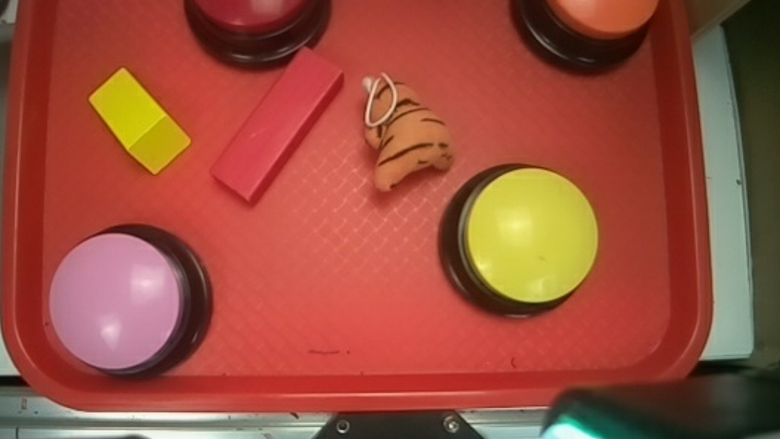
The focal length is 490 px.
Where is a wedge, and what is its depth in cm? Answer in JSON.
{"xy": [138, 118], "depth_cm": 26.1}
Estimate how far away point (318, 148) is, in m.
0.284
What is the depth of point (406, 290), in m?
0.282
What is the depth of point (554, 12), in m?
0.267
